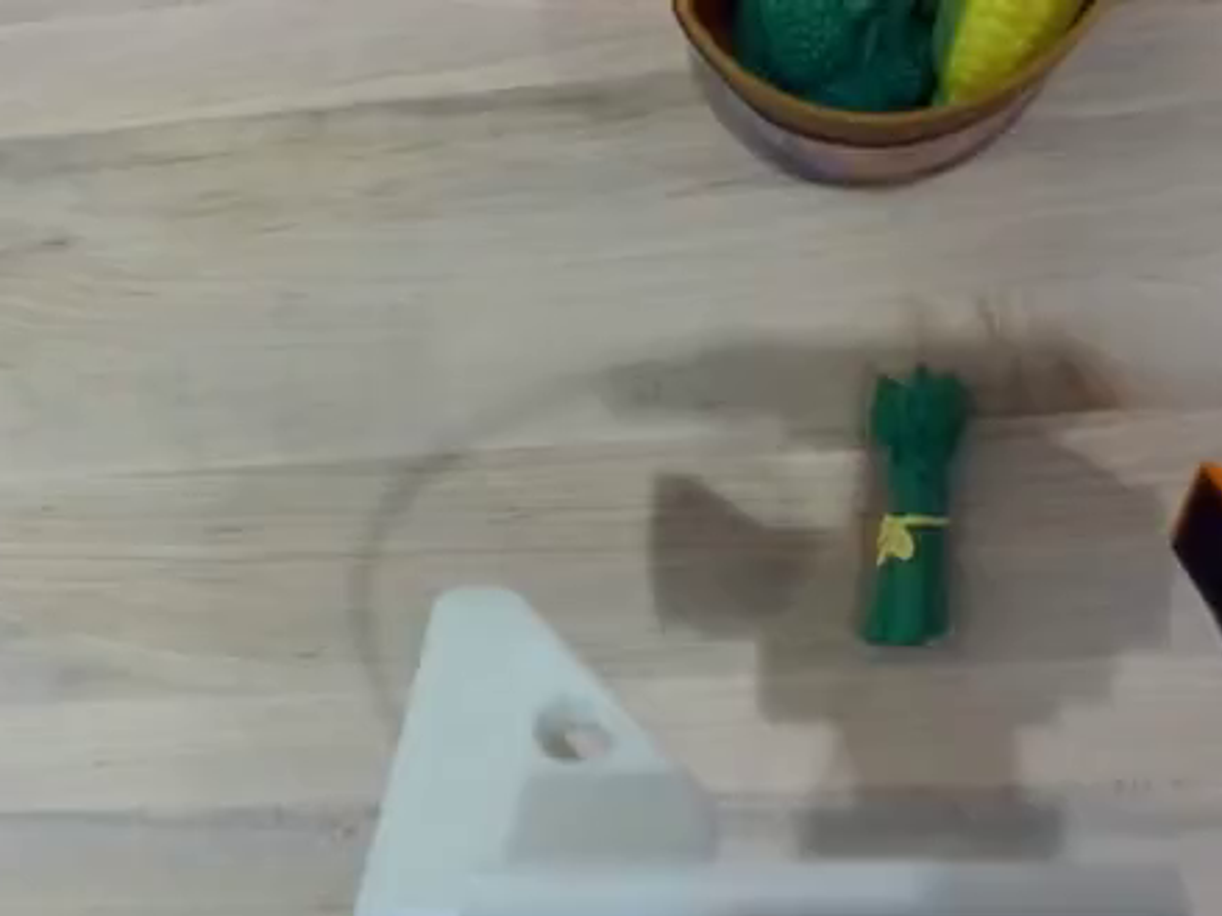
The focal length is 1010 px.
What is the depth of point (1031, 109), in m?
0.394
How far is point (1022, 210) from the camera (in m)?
0.391
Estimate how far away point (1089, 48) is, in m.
0.394
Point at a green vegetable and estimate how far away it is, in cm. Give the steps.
Location: (914, 513)
Edge pixels: (912, 645), (919, 364)
Size in pixels = √((919 - 912)² + (645 - 364)²) = 281 px
Actual size ≈ 10.6 cm
Depth = focal length · actual size / size in pixels = 1010 · 10.6 / 281 = 38.1 cm
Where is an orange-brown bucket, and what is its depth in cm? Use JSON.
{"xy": [864, 137], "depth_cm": 33.6}
